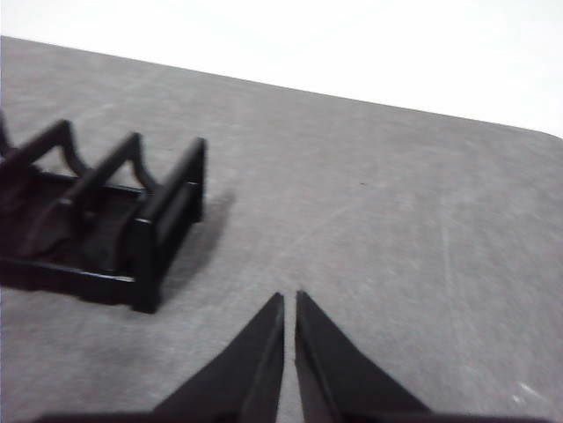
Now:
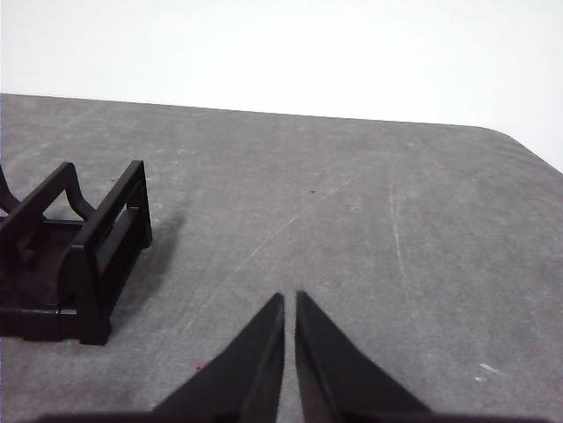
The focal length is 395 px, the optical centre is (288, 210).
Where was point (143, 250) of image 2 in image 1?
[194, 225]
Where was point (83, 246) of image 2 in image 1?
[149, 221]
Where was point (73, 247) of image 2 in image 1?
[139, 220]
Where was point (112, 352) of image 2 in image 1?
[160, 322]
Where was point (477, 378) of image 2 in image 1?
[515, 398]
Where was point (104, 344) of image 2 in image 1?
[153, 313]
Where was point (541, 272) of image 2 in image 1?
out of view
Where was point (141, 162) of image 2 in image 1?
[203, 140]
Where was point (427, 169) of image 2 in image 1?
[484, 172]
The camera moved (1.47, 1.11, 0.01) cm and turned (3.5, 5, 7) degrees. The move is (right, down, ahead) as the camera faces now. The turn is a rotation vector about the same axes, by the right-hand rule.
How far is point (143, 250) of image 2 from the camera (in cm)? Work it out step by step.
Same point in image 1: (194, 225)
Lens distortion: small
Corrected for the turn = (194, 225) rotated by (-3.5, -5, -7) degrees = (160, 264)
Parallax in x = 160 - 143 = 17 px
Pixels from centre = 160 - 288 = -128 px
Depth = (focal length * move right - pixels from centre * move ahead) / parallax = (395 * 1.47 - (-128) * 0.01) / 17 = (580.65 - (-1.28)) / 17 = 581.93 / 17 = 34.2 cm
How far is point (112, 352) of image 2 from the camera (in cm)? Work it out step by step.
Same point in image 1: (160, 322)
Lens distortion: small
Corrected for the turn = (160, 322) rotated by (-3.5, -5, -7) degrees = (135, 370)
Parallax in x = 135 - 112 = 23 px
Pixels from centre = 135 - 288 = -153 px
Depth = (focal length * move right - pixels from centre * move ahead) / parallax = (395 * 1.47 - (-153) * 0.01) / 23 = (580.65 - (-1.53)) / 23 = 582.18 / 23 = 25.3 cm
